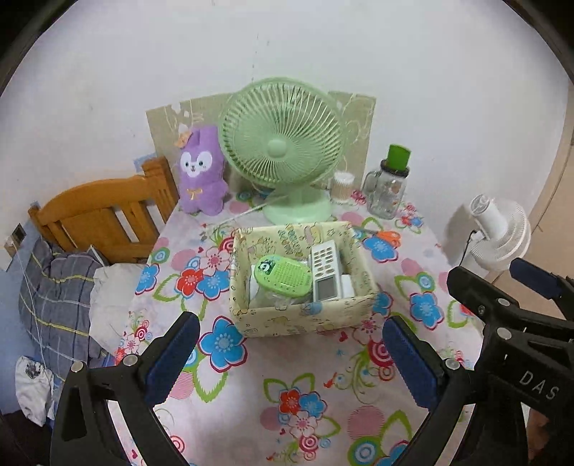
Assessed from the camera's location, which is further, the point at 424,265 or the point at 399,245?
the point at 399,245

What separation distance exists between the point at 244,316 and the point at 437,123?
2.312ft

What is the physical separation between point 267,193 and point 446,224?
74.6 centimetres

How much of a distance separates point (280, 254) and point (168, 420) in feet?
1.171

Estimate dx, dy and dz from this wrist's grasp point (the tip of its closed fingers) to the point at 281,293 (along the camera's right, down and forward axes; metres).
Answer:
(-0.012, 0.029, 0.194)

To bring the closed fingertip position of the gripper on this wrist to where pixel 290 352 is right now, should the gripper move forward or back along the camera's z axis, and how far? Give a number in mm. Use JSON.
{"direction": "forward", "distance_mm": 191}

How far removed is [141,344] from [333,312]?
0.345 meters

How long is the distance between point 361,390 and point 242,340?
20.8cm

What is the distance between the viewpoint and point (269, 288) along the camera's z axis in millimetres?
324

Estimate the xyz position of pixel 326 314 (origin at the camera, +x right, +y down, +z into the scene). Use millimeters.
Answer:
(49, 85, 284)

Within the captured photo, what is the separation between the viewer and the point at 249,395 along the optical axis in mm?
273

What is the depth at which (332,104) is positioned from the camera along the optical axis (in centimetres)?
28.1

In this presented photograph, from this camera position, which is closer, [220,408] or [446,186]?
[220,408]

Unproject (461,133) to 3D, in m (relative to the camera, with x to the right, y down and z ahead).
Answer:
(0.554, -0.376, 0.471)

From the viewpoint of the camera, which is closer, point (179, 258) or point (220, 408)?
point (220, 408)

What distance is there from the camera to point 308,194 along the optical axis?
561 mm

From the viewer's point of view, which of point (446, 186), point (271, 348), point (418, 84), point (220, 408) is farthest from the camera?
point (446, 186)

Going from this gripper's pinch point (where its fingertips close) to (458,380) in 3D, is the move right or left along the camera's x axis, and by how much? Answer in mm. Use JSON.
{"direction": "right", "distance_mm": 58}

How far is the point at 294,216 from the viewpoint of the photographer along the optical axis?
0.517m

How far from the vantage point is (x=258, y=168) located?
1.217 ft

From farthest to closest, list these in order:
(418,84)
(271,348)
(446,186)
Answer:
(446,186) → (418,84) → (271,348)

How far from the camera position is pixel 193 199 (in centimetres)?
51.4

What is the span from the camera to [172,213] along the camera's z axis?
56.7 cm

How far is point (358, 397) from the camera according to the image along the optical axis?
267 mm

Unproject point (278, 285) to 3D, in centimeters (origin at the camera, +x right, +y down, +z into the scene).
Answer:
(-1.7, 5.2, 32.8)

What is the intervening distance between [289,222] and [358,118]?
1.095 ft

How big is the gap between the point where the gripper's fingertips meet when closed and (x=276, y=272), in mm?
216
